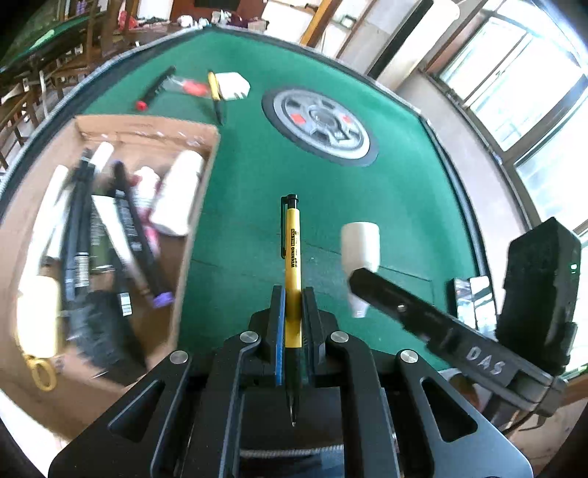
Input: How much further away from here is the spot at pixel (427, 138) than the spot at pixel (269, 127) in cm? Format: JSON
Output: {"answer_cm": 28.3}
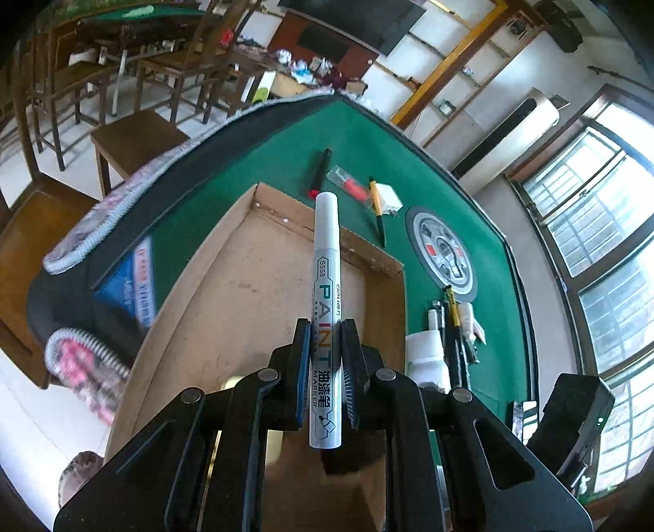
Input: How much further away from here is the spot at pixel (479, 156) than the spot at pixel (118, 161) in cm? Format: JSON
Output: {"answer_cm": 125.5}
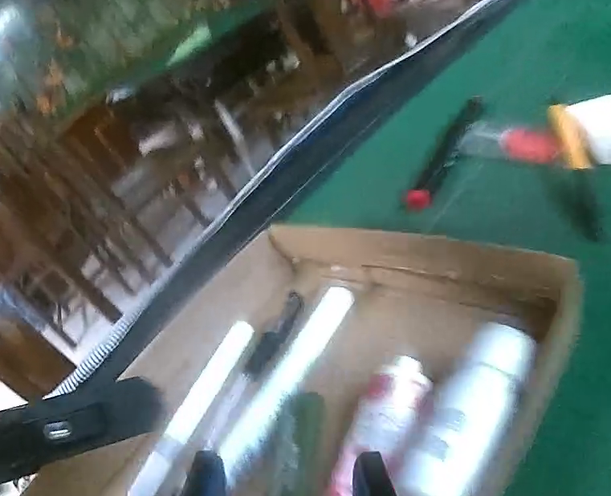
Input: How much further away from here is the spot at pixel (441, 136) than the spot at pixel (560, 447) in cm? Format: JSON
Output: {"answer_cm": 22.9}
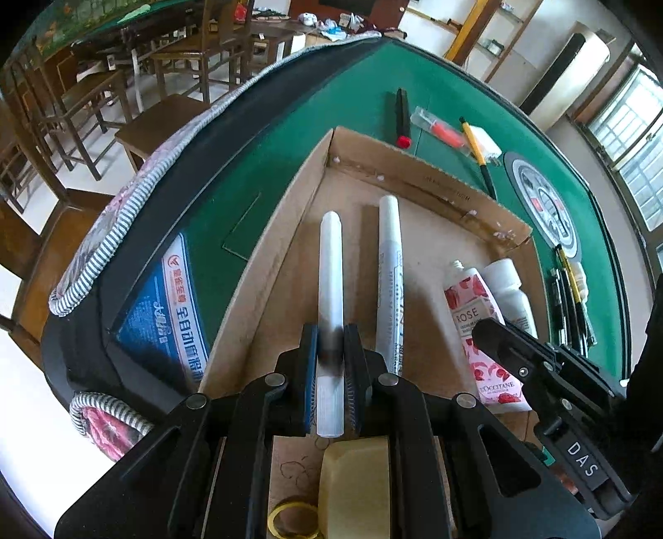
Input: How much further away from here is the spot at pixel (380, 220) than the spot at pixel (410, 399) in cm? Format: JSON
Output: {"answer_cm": 10.0}
